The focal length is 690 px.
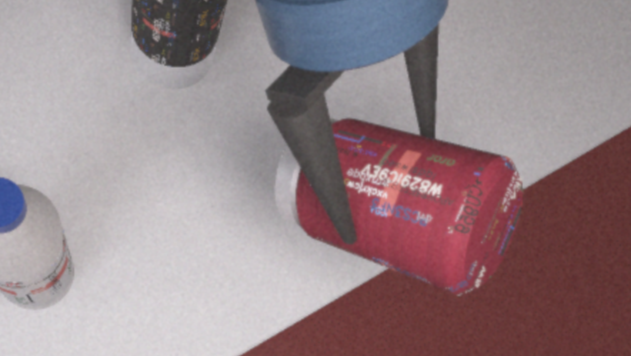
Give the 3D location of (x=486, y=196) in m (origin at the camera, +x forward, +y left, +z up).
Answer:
(0.330, -0.077, -0.009)

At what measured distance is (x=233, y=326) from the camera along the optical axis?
567mm

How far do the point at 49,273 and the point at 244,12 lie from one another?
337mm

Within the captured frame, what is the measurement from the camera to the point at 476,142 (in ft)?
2.270

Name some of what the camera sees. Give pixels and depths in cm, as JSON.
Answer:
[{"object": "jar", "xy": [413, 203], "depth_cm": 33.8}, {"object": "bottle", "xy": [17, 243], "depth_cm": 39.2}]

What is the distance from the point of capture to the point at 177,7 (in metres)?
0.511

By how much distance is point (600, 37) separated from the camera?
77.4cm

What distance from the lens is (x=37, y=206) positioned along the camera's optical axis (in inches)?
16.04

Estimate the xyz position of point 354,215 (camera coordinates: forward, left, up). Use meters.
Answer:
(0.356, -0.019, -0.019)

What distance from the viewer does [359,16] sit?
0.265 m

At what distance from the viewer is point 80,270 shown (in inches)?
21.59

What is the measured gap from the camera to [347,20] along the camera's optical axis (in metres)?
0.266
